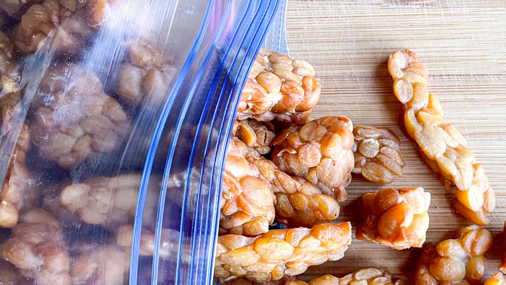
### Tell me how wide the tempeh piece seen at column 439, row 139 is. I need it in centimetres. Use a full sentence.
The tempeh piece seen at column 439, row 139 is roughly 1.3 cm across.

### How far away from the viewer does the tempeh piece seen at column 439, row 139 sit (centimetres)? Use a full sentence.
In camera coordinates, the tempeh piece seen at column 439, row 139 has a depth of 23.0 cm.

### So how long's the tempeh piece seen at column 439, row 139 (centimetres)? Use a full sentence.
At full length, the tempeh piece seen at column 439, row 139 measures close to 6.2 cm.

